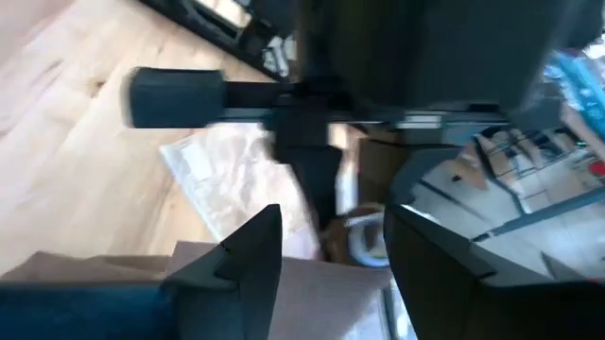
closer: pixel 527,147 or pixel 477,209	pixel 527,147
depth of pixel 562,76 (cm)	140
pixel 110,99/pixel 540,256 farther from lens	pixel 540,256
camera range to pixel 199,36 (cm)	56
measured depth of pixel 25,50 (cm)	36
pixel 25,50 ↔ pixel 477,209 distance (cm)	303
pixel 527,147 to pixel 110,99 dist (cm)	260
